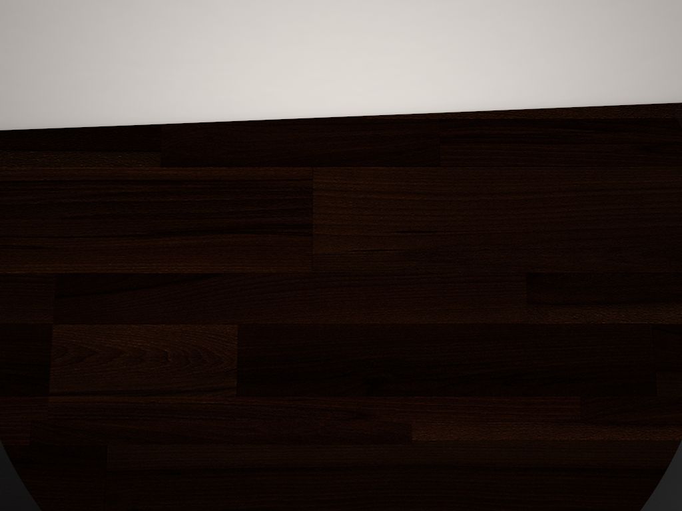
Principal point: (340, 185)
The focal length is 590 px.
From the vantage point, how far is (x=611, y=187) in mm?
480

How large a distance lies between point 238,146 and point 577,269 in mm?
292

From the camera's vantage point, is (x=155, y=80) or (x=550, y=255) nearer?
(x=155, y=80)

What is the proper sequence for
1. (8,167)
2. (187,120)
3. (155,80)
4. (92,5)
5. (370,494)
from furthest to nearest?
(8,167) → (370,494) → (187,120) → (155,80) → (92,5)

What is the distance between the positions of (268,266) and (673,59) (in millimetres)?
315

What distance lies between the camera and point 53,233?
48 centimetres

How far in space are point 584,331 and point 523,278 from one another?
0.06 meters

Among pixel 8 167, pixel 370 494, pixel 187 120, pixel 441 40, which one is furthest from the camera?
pixel 8 167

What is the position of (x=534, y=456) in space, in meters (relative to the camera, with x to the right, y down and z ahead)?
(0.15, 0.21, 0.45)

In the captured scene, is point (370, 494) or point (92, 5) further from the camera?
point (370, 494)

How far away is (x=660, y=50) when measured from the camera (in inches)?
10.8

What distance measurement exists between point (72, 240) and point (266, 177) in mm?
165

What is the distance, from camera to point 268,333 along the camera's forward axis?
47cm

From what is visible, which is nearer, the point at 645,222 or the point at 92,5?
the point at 92,5

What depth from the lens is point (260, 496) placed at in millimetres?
452

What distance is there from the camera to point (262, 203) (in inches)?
18.8

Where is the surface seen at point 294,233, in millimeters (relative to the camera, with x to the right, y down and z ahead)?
(-38, 40, 476)

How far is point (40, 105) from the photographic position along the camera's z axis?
1.06ft

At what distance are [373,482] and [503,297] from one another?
0.18 meters

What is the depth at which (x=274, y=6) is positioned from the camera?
21 centimetres

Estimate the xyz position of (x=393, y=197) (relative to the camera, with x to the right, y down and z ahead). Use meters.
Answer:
(0.04, 0.01, 0.48)

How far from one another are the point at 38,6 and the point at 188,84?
0.10 metres

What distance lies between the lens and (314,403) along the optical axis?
1.51 feet
